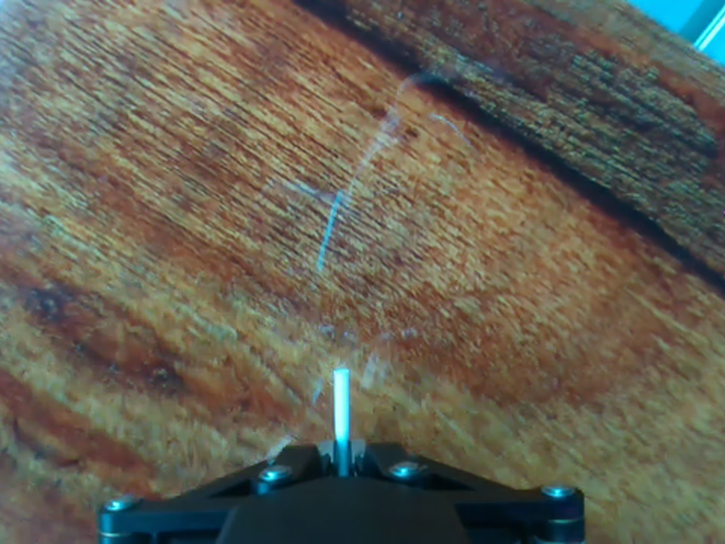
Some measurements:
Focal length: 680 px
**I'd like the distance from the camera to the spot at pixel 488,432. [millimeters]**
~280 mm

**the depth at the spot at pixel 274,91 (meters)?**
~0.257 m

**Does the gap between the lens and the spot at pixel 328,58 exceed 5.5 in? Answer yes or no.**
Yes

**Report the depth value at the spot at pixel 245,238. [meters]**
~0.270 m

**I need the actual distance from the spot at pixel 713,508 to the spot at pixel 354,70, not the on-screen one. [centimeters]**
~22.5 cm

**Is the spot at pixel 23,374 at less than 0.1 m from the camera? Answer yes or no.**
No

